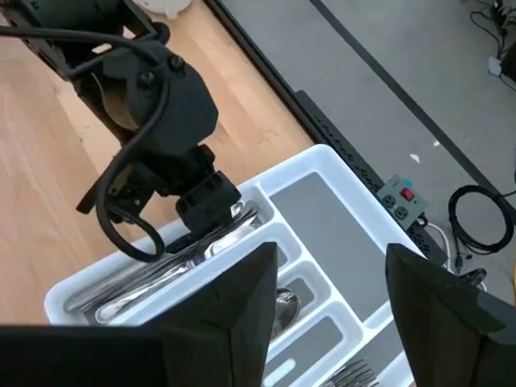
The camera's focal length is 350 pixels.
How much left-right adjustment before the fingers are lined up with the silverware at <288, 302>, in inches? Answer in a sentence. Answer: The sideways correction needed to align the end effector with the silverware at <288, 302> is 1.0 in left.
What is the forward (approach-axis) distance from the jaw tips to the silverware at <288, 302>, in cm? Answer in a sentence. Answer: Looking down the gripper's axis, the fingertips are behind the silverware at <288, 302> by 24.1 cm.
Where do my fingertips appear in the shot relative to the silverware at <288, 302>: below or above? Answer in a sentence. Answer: The fingertips appear above the silverware at <288, 302> in the shot.
